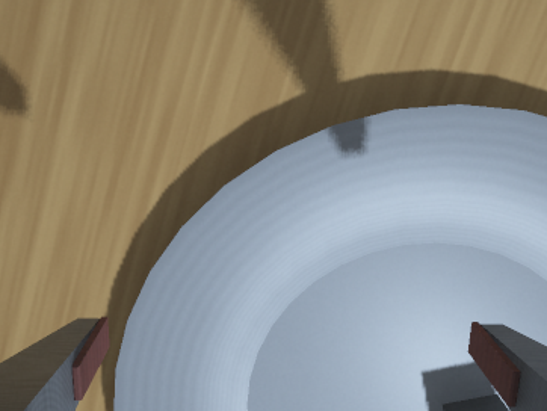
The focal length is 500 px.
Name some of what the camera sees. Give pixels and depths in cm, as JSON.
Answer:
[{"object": "plate", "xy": [369, 318], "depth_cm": 21.2}]

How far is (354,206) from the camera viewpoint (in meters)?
0.193

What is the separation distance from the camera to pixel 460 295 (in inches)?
8.28

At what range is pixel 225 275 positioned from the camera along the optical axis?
0.650 feet

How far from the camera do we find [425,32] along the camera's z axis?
7.35 inches

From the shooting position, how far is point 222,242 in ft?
0.634

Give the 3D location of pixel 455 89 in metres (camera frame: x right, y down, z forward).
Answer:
(0.069, -0.044, 0.193)

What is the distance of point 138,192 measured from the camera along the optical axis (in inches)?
7.88

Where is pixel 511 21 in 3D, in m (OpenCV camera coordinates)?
(0.087, -0.068, 0.187)

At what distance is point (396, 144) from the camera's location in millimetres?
184

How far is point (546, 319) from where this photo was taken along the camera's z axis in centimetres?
21.4
